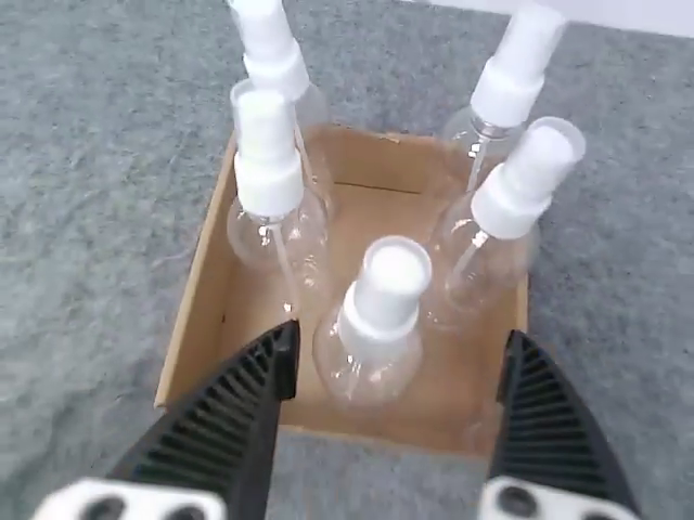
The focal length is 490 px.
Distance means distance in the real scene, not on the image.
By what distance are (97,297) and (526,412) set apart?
0.796ft

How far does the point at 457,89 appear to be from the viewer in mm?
340

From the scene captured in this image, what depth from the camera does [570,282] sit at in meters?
0.276

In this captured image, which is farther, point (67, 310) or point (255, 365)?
point (67, 310)

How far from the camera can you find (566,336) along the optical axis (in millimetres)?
262

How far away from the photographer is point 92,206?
0.962ft

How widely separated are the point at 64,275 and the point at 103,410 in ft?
0.267

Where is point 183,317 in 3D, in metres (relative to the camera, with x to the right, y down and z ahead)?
(-0.075, 0.025, 0.211)

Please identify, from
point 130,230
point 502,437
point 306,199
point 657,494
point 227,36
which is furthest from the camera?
point 227,36

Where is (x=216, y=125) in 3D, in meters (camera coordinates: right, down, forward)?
(-0.093, -0.089, 0.322)

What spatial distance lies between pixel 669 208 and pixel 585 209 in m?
0.052

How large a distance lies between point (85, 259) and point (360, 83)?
208mm

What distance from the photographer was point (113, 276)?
0.273 meters

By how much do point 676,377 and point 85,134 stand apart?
0.373 meters

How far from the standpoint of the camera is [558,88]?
0.342 metres

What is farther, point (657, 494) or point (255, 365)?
point (657, 494)

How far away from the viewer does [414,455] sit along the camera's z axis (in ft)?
0.774

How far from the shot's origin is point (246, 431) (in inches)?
3.44

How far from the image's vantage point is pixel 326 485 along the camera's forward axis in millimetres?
229

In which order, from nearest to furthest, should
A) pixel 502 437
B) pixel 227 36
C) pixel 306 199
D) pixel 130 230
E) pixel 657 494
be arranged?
1. pixel 502 437
2. pixel 306 199
3. pixel 657 494
4. pixel 130 230
5. pixel 227 36

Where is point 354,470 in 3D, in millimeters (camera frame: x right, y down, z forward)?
(-2, 99, 232)

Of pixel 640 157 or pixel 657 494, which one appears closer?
pixel 657 494

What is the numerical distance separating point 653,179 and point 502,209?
192 mm
